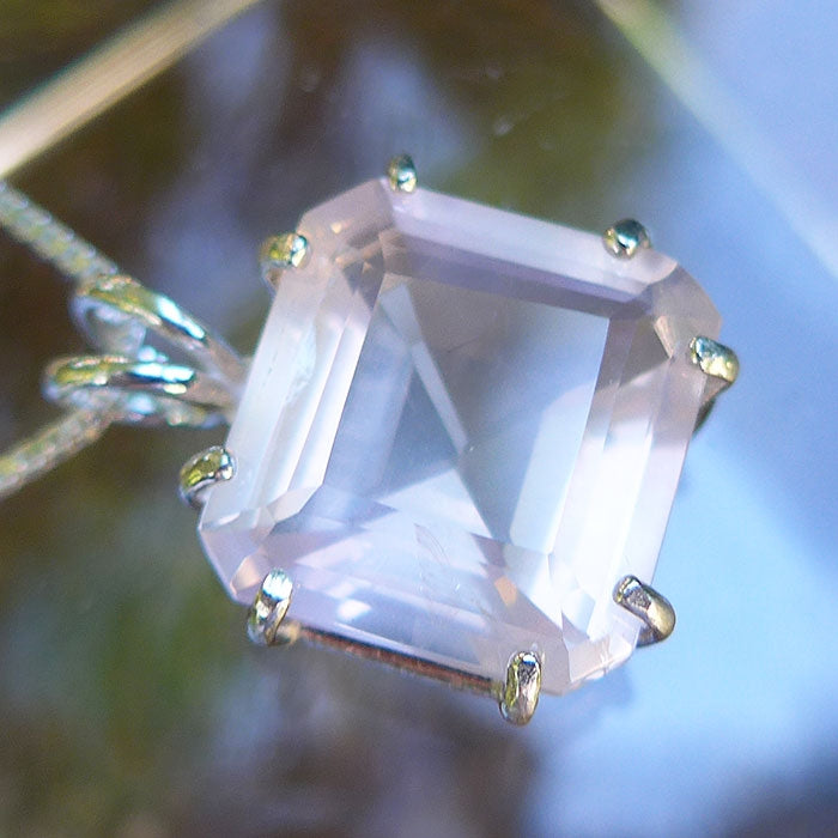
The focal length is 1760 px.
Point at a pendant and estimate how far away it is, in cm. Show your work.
Location: (441, 435)
Endpoints: (53, 372), (675, 473)
Span in the image = √((675 − 53)² + (473 − 372)²) = 630 px
Real span ≈ 1.9 cm
Depth = focal length × real span ÷ span in the image = 1760 × 1.9 ÷ 630 = 5.3 cm
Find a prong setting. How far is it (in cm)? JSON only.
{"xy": [272, 612], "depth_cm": 5.2}
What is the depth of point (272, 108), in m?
0.07
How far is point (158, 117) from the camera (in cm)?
7.0
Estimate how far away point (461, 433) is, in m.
0.05
